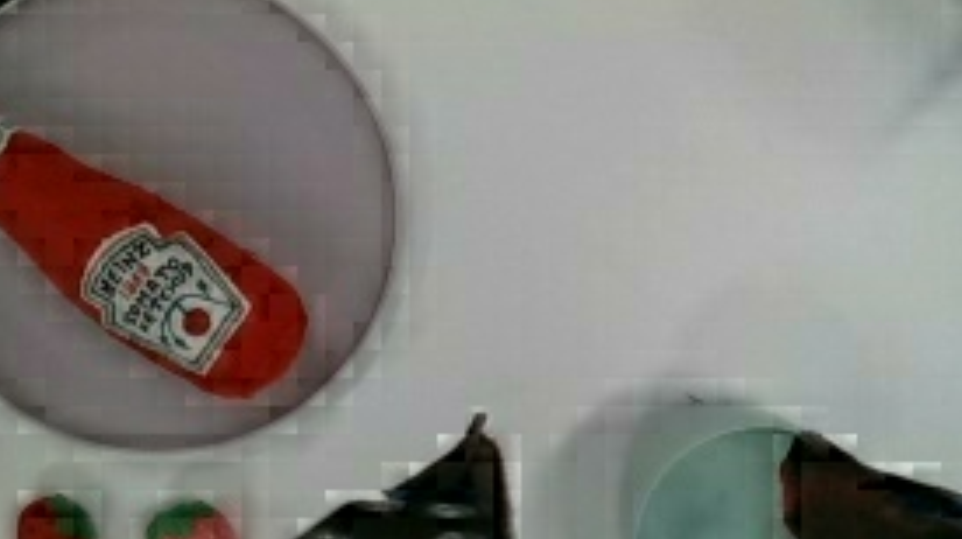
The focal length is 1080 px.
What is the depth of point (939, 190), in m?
0.58
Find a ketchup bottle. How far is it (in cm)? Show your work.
Position in the image: (180, 292)
Opposite edges: (69, 294), (133, 186)
Size in the image = √((133 - 69)² + (294 - 186)²) = 126 px
Physical size ≈ 5.8 cm
Distance from the camera = focal length × physical size / size in the image = 1080 × 5.8 / 126 = 49.7 cm
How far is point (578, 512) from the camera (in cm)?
57.7
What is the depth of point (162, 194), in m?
0.54
